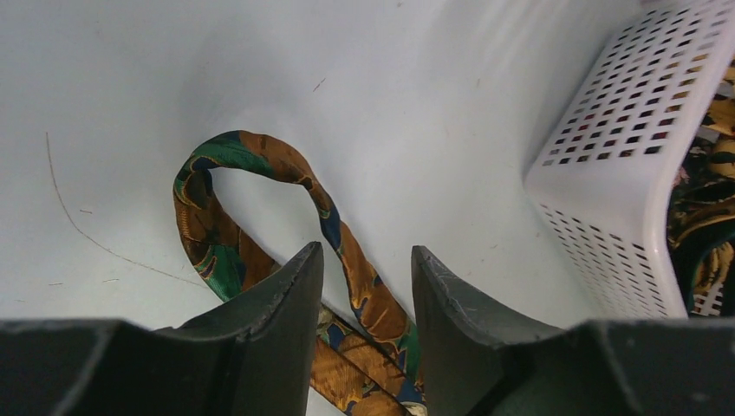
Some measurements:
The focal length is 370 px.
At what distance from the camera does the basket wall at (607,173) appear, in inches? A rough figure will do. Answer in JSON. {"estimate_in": 9}
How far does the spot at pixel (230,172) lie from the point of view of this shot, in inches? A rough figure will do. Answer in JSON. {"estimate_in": 7}
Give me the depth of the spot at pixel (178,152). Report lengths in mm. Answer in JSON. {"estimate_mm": 153}
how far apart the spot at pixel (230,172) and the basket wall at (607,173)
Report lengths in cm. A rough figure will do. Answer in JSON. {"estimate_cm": 21}
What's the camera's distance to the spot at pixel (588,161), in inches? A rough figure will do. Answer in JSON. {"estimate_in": 9}
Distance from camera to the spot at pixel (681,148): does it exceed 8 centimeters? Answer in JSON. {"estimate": true}
